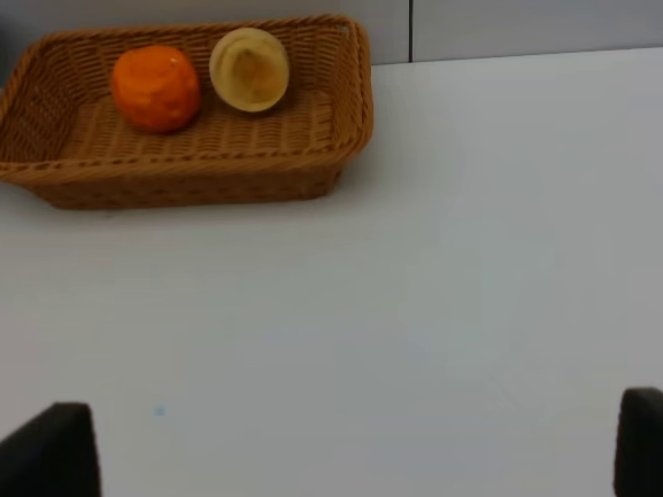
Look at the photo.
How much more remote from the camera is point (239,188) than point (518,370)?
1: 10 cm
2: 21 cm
1
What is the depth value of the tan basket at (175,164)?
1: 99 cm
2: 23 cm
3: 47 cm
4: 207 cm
3
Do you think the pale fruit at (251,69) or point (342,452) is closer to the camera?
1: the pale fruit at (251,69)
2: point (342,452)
2
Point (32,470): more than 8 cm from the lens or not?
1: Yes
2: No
1
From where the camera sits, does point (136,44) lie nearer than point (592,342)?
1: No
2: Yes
1
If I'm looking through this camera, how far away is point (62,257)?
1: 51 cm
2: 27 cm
1
